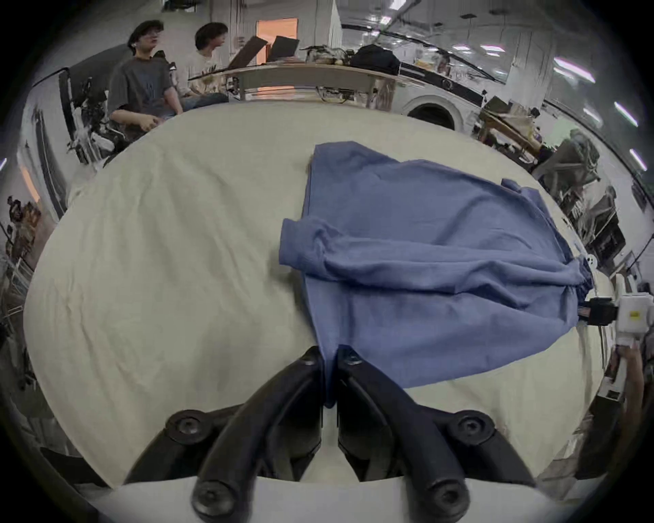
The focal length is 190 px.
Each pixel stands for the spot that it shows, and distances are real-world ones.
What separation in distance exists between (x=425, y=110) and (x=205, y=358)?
140.2 centimetres

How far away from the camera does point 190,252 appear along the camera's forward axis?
15.5 centimetres

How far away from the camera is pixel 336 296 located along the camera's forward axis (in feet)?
0.448

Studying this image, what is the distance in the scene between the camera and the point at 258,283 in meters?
0.146

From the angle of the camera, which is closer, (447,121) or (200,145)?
(200,145)

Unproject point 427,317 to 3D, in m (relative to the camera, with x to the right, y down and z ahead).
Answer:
(0.077, 0.043, 0.132)

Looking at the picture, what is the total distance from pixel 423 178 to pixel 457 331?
0.203 metres

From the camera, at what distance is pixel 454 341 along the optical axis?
0.124 meters

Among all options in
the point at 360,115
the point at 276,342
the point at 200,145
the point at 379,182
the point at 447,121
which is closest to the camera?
the point at 276,342

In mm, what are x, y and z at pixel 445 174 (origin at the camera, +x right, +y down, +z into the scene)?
(178, -132, 239)

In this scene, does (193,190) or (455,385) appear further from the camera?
(193,190)

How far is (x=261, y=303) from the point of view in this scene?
0.450 feet

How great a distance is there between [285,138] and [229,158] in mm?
115

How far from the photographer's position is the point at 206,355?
110mm

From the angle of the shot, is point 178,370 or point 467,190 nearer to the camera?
point 178,370

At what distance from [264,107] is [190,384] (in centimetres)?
75.1

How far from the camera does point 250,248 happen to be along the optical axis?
0.163 metres

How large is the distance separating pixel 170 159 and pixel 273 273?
0.354 metres

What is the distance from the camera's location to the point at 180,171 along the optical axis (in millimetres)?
233

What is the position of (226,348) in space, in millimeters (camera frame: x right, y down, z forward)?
(-70, 61, 116)

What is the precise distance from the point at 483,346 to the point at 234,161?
1.245ft

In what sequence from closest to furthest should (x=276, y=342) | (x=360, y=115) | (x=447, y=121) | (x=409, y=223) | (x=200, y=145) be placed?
(x=276, y=342) < (x=409, y=223) < (x=200, y=145) < (x=360, y=115) < (x=447, y=121)

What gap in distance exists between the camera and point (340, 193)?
203 millimetres
